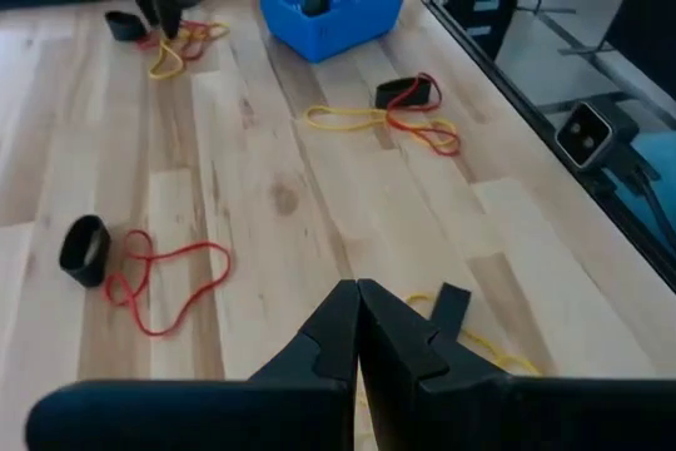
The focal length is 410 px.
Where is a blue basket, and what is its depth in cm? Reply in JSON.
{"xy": [322, 35], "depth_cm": 42.7}
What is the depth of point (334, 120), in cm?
39.4
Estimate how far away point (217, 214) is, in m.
0.323
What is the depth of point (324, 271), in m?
0.293
